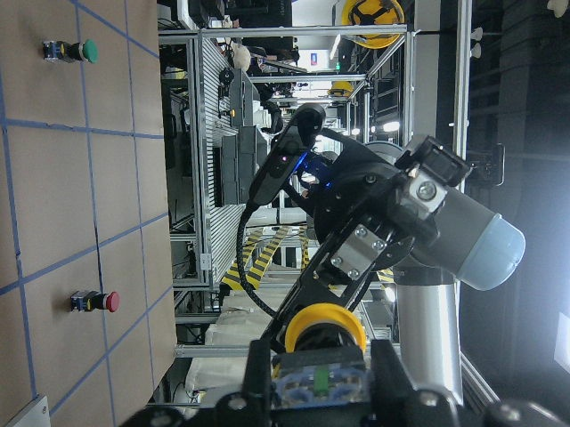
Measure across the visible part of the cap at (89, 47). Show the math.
Physical span ≈ 3.6 cm
Edge pixels: (89, 39), (89, 61)
Apparent span = 61 - 39 = 22 px
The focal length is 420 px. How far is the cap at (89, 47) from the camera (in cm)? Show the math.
Depth = focal length × physical span / apparent span = 420 × 3.6 / 22 = 68.7 cm
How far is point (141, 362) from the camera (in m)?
1.09
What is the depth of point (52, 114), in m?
0.71
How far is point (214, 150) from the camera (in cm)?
215.0
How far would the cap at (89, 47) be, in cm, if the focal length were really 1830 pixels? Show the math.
Depth = focal length × physical span / apparent span = 1830 × 3.6 / 22 = 299.5 cm
